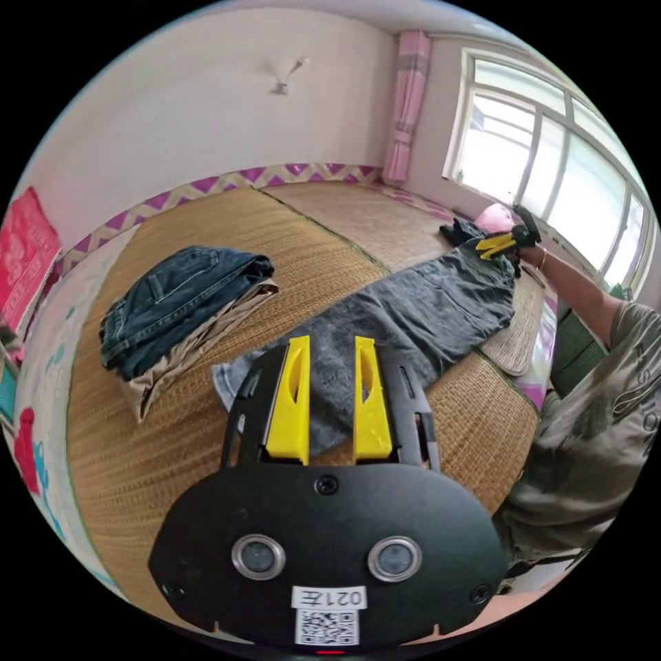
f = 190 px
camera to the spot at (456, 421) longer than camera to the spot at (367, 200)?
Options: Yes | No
No
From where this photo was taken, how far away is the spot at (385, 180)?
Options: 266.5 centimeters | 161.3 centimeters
161.3 centimeters
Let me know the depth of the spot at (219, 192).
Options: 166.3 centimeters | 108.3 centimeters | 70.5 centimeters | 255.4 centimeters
108.3 centimeters
